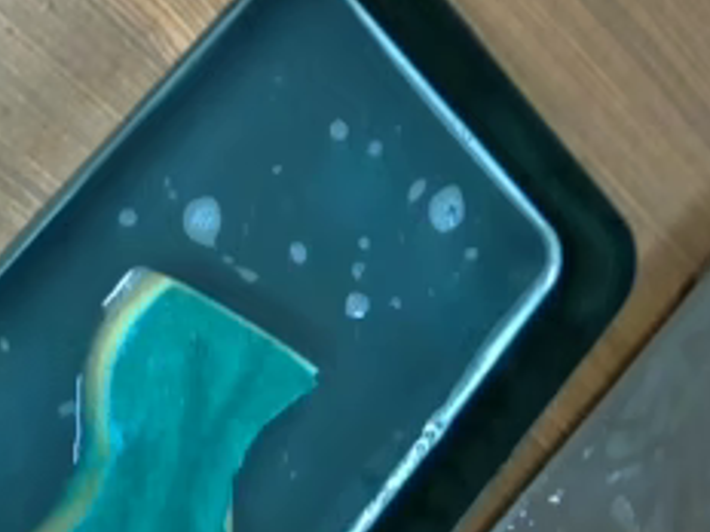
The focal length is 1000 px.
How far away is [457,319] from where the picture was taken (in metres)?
0.392

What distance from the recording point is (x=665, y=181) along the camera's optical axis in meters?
0.444

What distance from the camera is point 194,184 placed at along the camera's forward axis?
34.2cm

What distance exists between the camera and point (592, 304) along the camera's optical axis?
0.409 meters

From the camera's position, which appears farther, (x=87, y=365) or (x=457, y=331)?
(x=457, y=331)

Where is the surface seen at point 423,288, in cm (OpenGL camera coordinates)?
(2.5, -0.9, -38.5)

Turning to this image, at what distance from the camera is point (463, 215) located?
390mm

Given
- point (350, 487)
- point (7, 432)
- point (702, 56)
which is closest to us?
point (7, 432)

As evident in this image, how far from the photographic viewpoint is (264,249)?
1.165 ft

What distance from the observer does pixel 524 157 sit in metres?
0.396

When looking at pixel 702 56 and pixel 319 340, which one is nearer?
pixel 319 340

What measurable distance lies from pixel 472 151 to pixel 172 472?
0.165 m

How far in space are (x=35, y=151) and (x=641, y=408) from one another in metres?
0.278

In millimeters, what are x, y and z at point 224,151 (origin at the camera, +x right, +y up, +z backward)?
(-46, 40, -346)

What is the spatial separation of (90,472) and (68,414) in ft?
0.071

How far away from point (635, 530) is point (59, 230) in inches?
11.17

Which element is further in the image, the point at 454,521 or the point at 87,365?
the point at 454,521

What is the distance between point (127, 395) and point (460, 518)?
141 mm

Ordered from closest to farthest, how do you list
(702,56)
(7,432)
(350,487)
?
(7,432)
(350,487)
(702,56)

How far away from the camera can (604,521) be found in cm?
43.8

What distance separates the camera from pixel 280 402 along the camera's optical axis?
361 mm

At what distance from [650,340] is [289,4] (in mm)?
216

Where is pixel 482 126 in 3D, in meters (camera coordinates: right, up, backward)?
(0.048, 0.053, -0.388)
